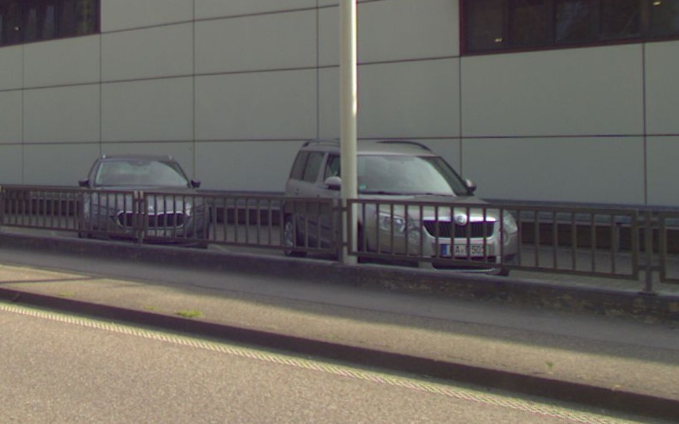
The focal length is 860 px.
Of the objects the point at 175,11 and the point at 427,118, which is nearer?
the point at 427,118

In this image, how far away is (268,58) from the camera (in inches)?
713

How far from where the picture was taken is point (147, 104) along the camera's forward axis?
19.5 meters

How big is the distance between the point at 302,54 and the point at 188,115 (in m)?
3.03

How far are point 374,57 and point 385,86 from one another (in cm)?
61

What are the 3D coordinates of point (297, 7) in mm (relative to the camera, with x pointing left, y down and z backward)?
(853, -4117, -17745)

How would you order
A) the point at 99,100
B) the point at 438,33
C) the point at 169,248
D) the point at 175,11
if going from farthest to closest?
1. the point at 99,100
2. the point at 175,11
3. the point at 438,33
4. the point at 169,248

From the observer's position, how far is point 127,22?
19.8 m

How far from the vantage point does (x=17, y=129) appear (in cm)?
2193

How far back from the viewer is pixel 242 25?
60.0ft

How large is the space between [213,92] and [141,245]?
7895 millimetres

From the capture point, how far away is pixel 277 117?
18086mm

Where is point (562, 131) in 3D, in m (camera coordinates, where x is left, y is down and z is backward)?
(-3.65, -1.36, -15.44)

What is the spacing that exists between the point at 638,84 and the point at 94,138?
12077 mm

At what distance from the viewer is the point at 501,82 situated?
1588 centimetres

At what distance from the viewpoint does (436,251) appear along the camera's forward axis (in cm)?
779

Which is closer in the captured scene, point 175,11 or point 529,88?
point 529,88

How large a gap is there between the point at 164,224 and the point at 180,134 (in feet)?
33.2

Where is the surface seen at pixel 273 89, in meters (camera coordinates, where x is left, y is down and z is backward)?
(1.40, -2.51, -18.09)

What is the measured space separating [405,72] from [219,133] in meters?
4.40

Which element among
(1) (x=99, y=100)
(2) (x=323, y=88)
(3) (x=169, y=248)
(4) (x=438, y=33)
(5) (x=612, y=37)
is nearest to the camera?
(3) (x=169, y=248)

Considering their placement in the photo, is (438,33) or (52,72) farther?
(52,72)

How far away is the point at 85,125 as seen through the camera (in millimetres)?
20608
